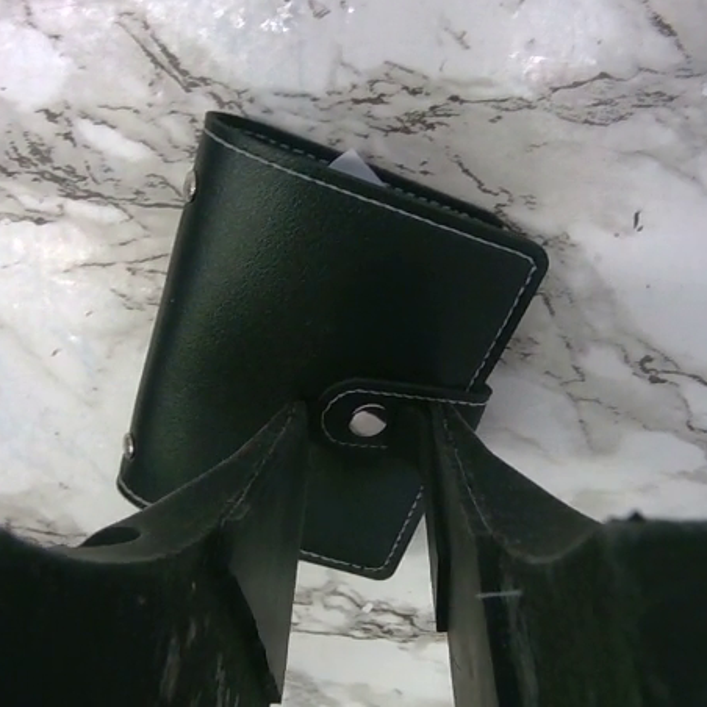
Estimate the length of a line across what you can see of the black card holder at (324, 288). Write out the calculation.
True size ~ 7.9 cm
Edge pixels: (161, 302), (483, 406)
Apparent size = sqrt((483 - 161)**2 + (406 - 302)**2) = 338 px
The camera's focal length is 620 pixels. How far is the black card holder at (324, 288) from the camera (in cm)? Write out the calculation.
Distance from the camera = focal length * true size / apparent size = 620 * 7.9 / 338 = 14.5 cm
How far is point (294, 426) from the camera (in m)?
0.13
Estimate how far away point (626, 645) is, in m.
0.03
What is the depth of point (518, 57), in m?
0.13
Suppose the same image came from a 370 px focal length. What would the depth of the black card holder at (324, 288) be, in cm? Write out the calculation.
Distance from the camera = focal length * true size / apparent size = 370 * 7.9 / 338 = 8.6 cm
